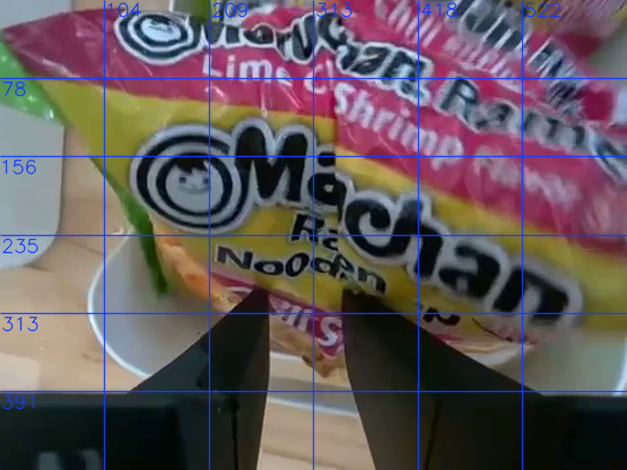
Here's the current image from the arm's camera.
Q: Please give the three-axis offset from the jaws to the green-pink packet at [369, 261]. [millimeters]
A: right 9, then up 22, then back 19
